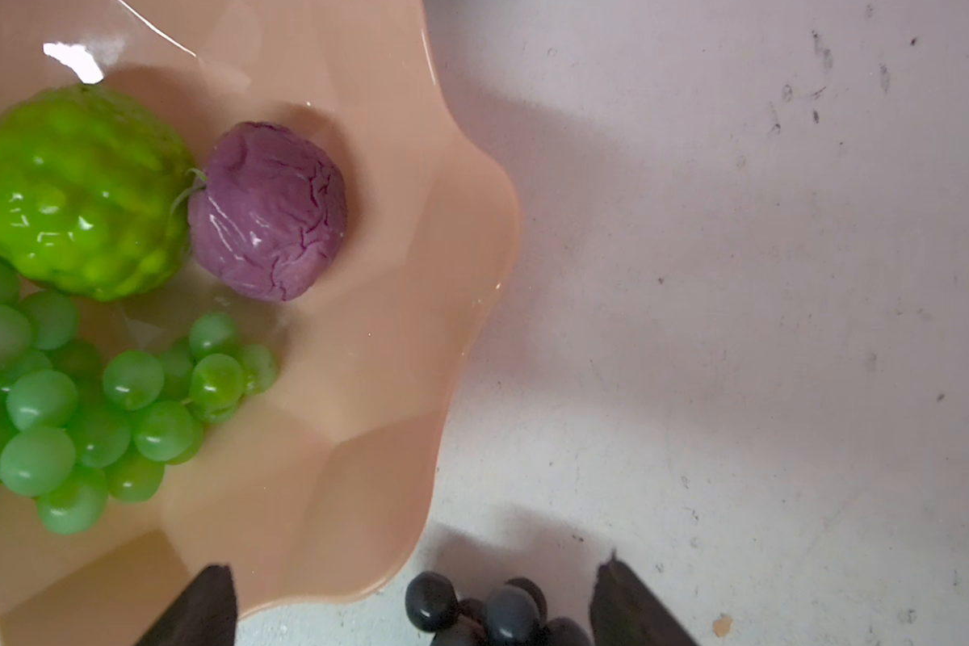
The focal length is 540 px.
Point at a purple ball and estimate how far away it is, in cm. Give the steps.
Position in the image: (270, 207)
Edge pixels: (227, 284), (309, 141)
Span in pixels = sqrt((309 - 227)**2 + (284 - 141)**2) = 165 px
Real span ~ 5.5 cm
Depth = focal length * real span / span in pixels = 540 * 5.5 / 165 = 18.0 cm
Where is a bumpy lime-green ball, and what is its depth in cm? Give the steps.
Position in the image: (76, 182)
Edge pixels: (45, 283), (124, 94)
Span in pixels = sqrt((124 - 45)**2 + (283 - 94)**2) = 205 px
Real span ~ 6.6 cm
Depth = focal length * real span / span in pixels = 540 * 6.6 / 205 = 17.4 cm
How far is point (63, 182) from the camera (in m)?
0.170
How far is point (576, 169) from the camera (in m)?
0.234
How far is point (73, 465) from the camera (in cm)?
16.1
